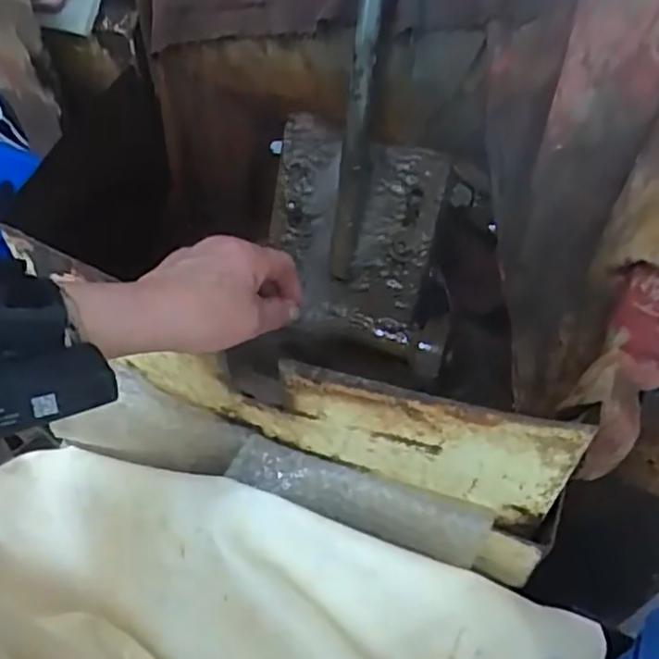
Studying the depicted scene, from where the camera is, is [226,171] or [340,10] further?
[226,171]

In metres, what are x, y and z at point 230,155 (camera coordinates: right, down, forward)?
(-0.103, -0.180, 0.690)

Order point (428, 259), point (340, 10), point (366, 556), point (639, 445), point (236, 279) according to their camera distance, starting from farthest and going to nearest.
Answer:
point (639, 445)
point (428, 259)
point (340, 10)
point (366, 556)
point (236, 279)

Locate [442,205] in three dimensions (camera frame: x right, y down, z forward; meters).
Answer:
(0.100, -0.109, 0.592)

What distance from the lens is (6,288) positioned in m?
0.345

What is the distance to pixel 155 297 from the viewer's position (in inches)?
15.69

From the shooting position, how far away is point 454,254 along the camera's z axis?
0.620 meters

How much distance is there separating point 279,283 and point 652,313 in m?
0.261

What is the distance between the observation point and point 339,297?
0.644 metres

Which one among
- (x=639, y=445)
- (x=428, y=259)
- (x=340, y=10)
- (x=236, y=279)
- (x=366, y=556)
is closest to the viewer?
(x=236, y=279)

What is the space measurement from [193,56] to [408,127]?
0.208 meters

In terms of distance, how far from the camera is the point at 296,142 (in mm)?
621

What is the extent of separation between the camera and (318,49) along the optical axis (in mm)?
565

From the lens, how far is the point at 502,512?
506 mm

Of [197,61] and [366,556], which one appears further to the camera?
[197,61]

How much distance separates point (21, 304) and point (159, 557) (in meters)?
0.253

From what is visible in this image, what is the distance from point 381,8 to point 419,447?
1.118 ft

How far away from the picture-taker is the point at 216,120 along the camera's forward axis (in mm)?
655

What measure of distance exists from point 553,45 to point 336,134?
0.191 m

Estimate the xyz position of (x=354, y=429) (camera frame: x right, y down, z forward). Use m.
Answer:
(0.018, 0.071, 0.473)

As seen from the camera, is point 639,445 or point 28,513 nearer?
point 28,513

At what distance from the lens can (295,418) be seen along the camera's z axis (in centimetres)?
49.1

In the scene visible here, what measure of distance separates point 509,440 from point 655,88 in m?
0.273
